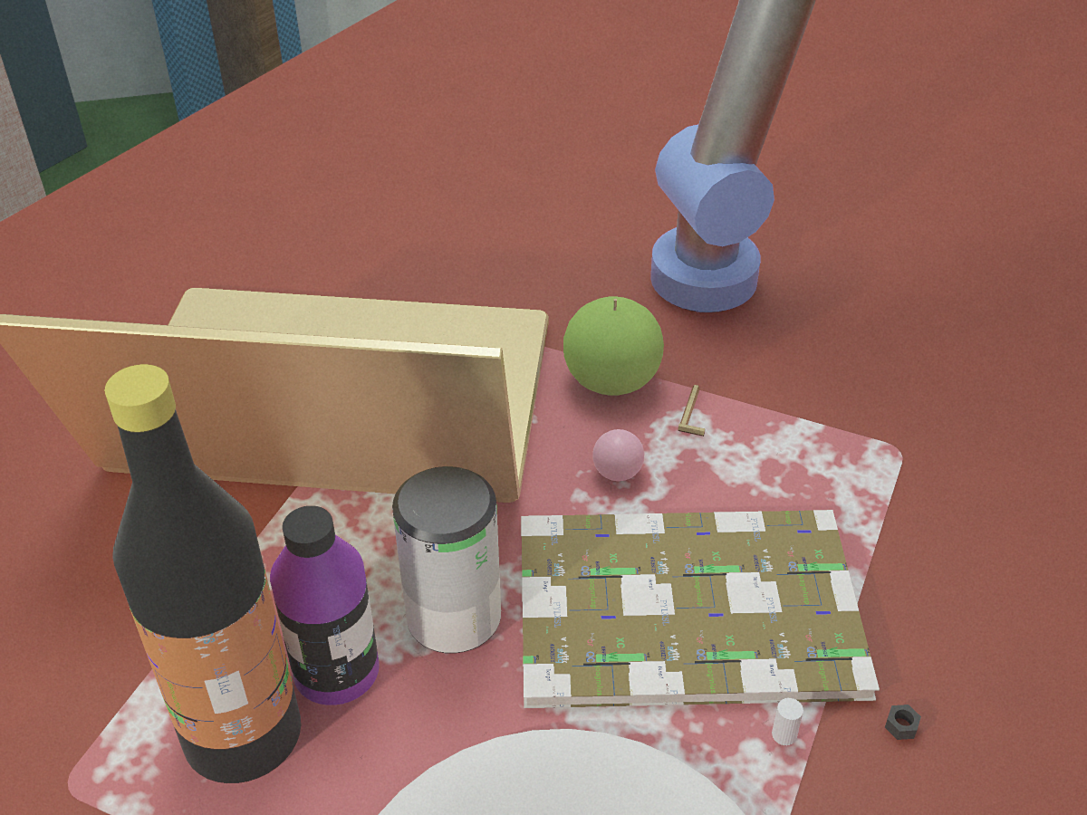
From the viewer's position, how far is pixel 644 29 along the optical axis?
5.010 ft

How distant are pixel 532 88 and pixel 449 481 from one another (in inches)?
29.38

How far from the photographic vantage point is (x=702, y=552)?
899 mm

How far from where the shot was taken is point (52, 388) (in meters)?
0.862

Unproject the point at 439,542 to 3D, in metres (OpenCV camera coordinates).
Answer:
(-0.064, 0.083, 0.768)

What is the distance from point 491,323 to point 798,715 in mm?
458

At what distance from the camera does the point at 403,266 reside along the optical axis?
1.174 meters

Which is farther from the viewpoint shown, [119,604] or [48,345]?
[119,604]

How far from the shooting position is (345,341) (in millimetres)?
776

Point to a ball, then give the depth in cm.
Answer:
[618, 455], 94.1 cm

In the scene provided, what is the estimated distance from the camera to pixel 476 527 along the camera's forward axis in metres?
0.774

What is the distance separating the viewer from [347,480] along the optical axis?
94.6cm

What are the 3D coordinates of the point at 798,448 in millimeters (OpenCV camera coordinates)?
(203, 33, 994)

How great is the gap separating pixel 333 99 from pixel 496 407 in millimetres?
709

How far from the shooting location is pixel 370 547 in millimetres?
920

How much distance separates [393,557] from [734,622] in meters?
0.250

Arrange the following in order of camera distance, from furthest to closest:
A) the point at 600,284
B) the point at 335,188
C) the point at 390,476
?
1. the point at 335,188
2. the point at 600,284
3. the point at 390,476

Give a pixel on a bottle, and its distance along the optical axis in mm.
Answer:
[323,609], 753 mm
